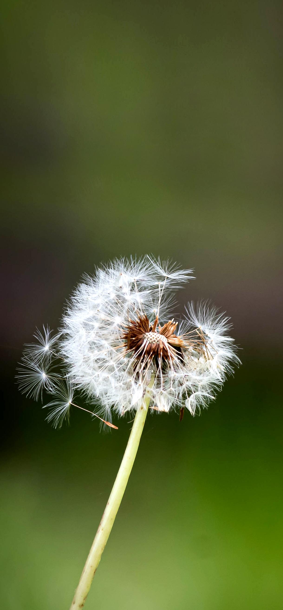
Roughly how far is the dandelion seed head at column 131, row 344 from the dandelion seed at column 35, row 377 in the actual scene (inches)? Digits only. 1.1
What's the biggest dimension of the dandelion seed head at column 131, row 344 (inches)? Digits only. 1.6
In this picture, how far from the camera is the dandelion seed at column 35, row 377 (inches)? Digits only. 3.7
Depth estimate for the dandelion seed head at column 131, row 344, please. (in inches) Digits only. 3.2
